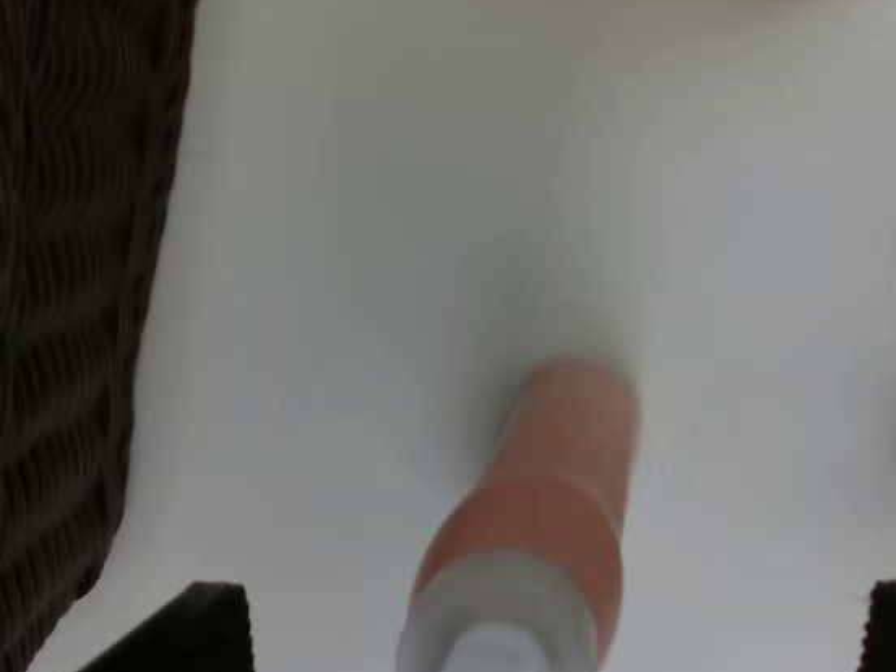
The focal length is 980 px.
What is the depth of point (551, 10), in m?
0.22
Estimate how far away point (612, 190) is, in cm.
22.9
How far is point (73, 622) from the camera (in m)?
0.28
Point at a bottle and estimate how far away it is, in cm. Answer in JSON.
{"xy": [513, 607], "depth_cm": 13.8}
